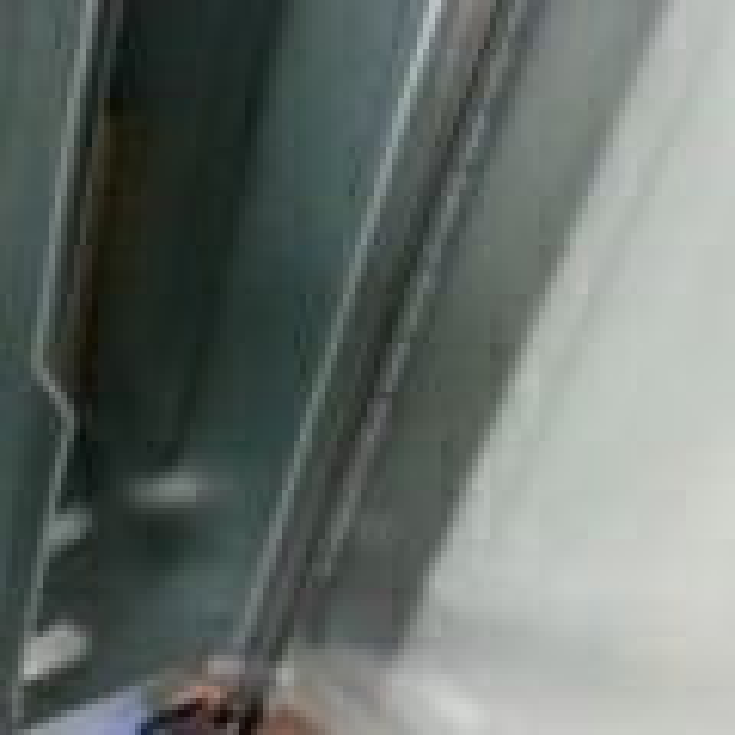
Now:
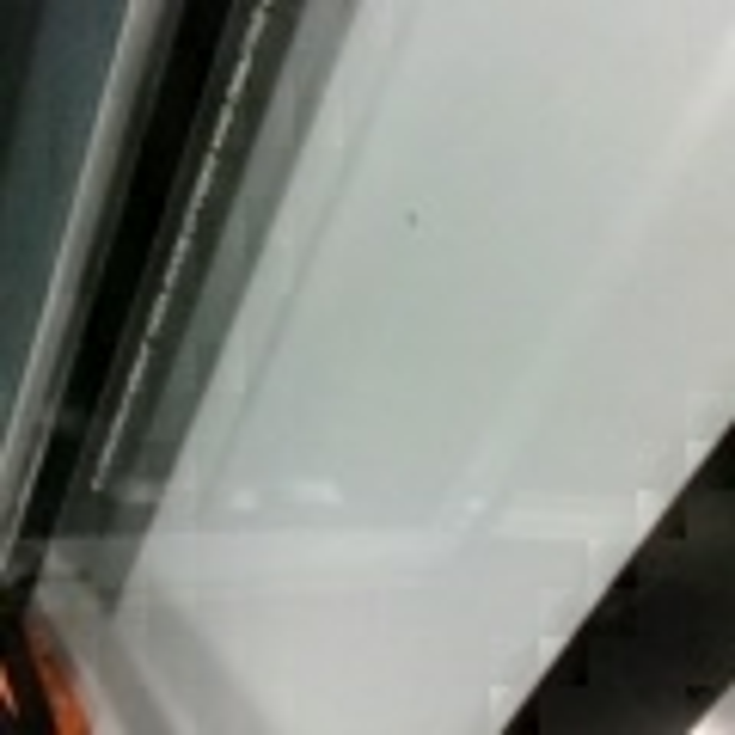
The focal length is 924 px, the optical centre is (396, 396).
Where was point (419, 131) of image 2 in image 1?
out of view
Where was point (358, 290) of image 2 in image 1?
[716, 309]
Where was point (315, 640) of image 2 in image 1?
[699, 694]
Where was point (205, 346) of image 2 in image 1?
[493, 395]
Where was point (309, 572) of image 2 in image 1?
[679, 622]
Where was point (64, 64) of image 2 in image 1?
[309, 122]
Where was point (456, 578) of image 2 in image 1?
out of view
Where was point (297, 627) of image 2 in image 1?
[670, 683]
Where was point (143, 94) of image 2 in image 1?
[423, 139]
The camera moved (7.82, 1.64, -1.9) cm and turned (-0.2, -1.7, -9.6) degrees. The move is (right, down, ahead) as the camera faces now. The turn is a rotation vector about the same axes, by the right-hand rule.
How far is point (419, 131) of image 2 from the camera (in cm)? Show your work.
In image 1: out of view, so can't triangulate
Estimated depth ≈ 18.5 cm
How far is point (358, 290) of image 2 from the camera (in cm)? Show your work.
In image 1: (716, 309)
Lens distortion: small
Corrected for the turn = (716, 309) rotated by (0.2, 1.7, 9.6) degrees = (757, 362)
Disparity in x = 757 − 358 = 399 px
Pixels from centre = 757 − 396 = 361 px
Depth = (focal length × move right − pixels from centre × move ahead) ÷ disparity = (924 × 7.82 − 361 × (-1.9)) ÷ 399 = (7225.68 − (-685.9)) ÷ 399 = 7911.58 ÷ 399 = 19.8 cm
